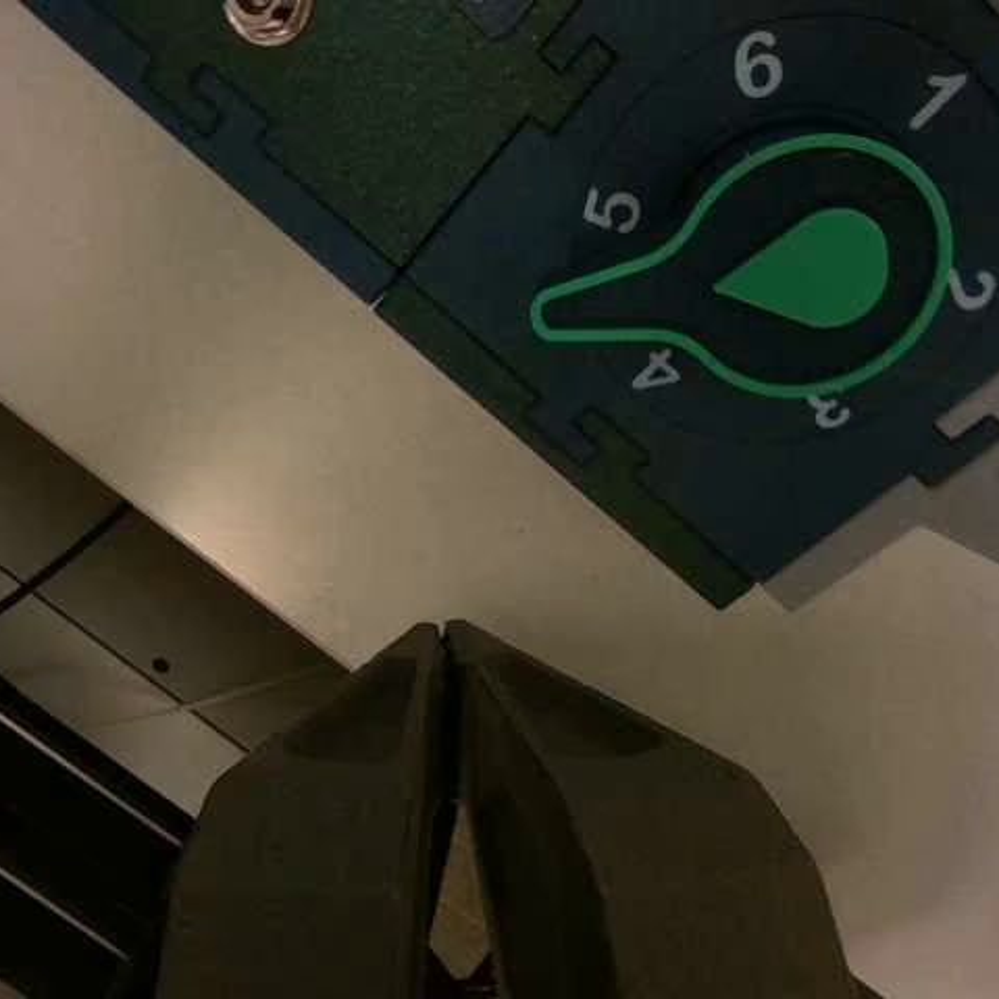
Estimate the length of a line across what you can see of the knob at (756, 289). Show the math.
True size ≈ 3.9 cm
Opposite edges: (696, 199), (827, 394)
Size in the image = √((827 - 696)² + (394 - 199)²) = 235 px
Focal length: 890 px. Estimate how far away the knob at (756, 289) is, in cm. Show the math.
Distance = focal length · true size / size in the image = 890 · 3.9 / 235 = 14.8 cm
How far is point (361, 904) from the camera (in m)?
0.069
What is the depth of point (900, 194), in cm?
13.3
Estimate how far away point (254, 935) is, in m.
0.069
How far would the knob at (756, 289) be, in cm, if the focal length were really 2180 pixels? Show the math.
Distance = focal length · true size / size in the image = 2180 · 3.9 / 235 = 36.2 cm
